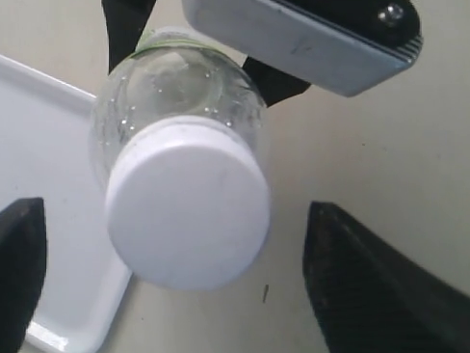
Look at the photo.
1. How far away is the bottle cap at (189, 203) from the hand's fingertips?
Approximately 15 mm.
